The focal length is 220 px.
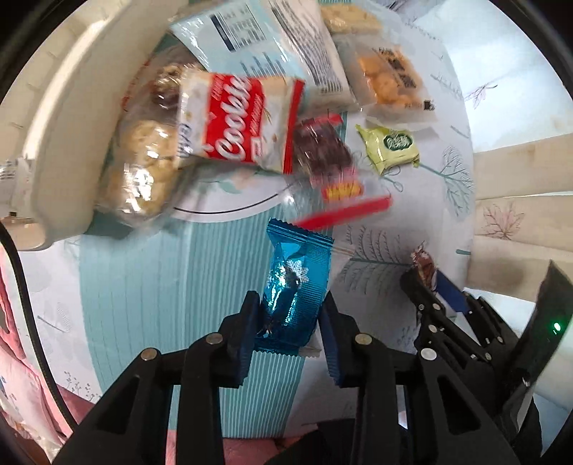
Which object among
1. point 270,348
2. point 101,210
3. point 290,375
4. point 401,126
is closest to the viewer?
point 270,348

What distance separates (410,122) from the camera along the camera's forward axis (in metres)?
0.158

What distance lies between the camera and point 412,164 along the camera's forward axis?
7.65 inches

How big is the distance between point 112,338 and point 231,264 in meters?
0.150

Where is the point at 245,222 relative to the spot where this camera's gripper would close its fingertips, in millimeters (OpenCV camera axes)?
(-30, -50, 37)

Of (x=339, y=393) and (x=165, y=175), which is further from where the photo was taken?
(x=339, y=393)

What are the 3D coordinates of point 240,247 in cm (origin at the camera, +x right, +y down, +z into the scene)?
(-3.5, 0.4, 16.8)

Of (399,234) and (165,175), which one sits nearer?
(165,175)

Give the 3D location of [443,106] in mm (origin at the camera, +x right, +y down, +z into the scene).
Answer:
(218, -188, 201)

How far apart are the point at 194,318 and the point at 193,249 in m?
0.058

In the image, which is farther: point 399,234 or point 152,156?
point 399,234

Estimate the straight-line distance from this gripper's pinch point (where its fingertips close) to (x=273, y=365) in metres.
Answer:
0.097

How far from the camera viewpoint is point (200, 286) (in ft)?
0.540

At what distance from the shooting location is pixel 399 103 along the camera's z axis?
144 millimetres

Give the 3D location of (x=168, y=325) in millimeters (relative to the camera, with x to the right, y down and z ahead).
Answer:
(-100, 71, 161)

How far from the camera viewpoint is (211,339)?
74 mm

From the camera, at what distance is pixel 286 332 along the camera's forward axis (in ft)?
0.330

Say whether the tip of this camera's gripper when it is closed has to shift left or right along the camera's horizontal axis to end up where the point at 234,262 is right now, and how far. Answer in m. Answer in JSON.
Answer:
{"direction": "left", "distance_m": 0.040}

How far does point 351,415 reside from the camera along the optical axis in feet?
0.701

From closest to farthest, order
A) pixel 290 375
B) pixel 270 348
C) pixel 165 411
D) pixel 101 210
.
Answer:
pixel 165 411, pixel 270 348, pixel 101 210, pixel 290 375

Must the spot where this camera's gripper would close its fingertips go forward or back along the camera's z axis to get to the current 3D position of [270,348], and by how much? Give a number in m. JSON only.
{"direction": "back", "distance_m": 0.027}

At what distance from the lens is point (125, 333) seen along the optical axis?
153 mm

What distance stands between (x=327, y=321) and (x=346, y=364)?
28 millimetres

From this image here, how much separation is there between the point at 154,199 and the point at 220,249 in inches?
2.48

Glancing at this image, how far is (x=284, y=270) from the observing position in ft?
0.331

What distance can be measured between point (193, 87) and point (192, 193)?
0.081 meters

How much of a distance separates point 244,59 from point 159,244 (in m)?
0.158
